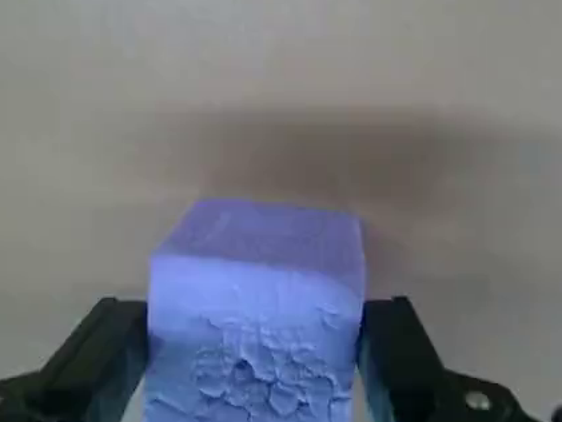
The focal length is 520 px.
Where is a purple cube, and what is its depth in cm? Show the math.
Pixel: (255, 293)
Endpoints: (149, 321), (356, 338)
Span in pixels = √((356 − 149)² + (338 − 321)²) = 208 px
Physical span ≈ 5.2 cm
Distance = focal length × physical span ÷ span in pixels = 520 × 5.2 ÷ 208 = 13.0 cm
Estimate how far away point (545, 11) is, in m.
0.176
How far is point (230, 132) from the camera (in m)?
0.188
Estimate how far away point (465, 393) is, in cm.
9.7
